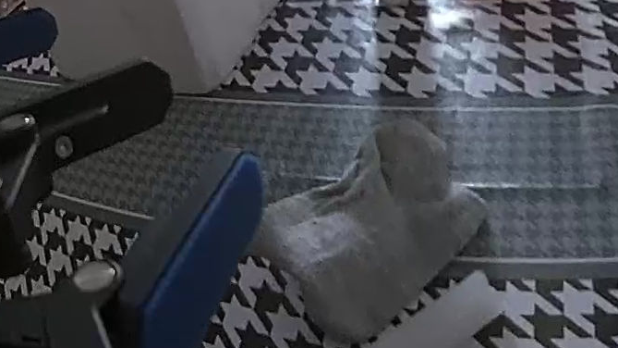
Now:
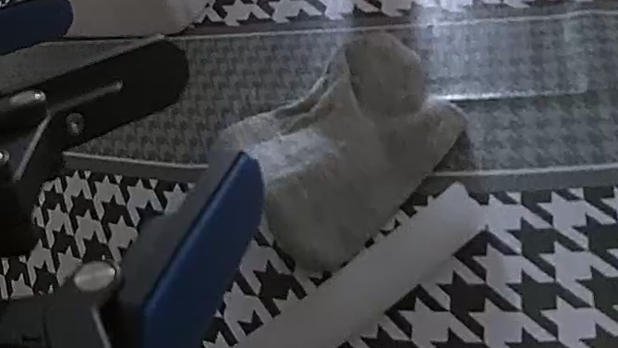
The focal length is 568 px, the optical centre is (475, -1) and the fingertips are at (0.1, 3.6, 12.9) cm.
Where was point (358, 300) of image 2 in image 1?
out of view
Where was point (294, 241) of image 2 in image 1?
[326, 318]
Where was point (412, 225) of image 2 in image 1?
[435, 307]
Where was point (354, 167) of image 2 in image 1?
[383, 251]
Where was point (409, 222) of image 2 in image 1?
[433, 304]
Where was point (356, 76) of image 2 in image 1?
[385, 162]
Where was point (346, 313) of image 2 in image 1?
out of view
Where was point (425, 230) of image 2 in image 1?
[447, 312]
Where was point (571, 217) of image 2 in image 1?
[580, 305]
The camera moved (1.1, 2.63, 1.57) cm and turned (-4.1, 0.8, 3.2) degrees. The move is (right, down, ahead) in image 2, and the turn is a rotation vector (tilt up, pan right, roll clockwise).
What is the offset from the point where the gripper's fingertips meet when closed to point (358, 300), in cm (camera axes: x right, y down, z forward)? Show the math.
Match in image 1: out of view, so can't triangulate
Depth: about 16.8 cm
Right of the camera: about -3.9 cm
Down from the camera: about 10.1 cm
From the fingertips = (right, down, depth) - fingertips = (-3.9, 10.1, 16.8) - (0.1, 3.6, 12.9) = (-4.0, 6.5, 3.9) cm
Between the fingers? no
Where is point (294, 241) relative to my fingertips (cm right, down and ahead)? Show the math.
Match in image 1: (326, 318)
Lens distortion: significant, but it mostly cancels in the depth
With the camera's turn undone = (326, 318) rotated by (4.1, -0.8, -3.2) degrees = (340, 275)
Parallax in x = 340 - 294 = 46 px
Pixels from centre = 340 - 475 = -135 px
Depth = (focal length * move right - pixels from centre * move ahead) / parallax = (568 * 1.1 - (-135) * 1.57) / 46 = (624.8 - (-211.95)) / 46 = 836.75 / 46 = 18.2 cm
Right of the camera: about -6.5 cm
Down from the camera: about 8.6 cm
From the fingertips = (right, down, depth) - fingertips = (-6.5, 8.6, 18.2) - (0.1, 3.6, 12.9) = (-6.6, 5.0, 5.3) cm
Between the fingers? no
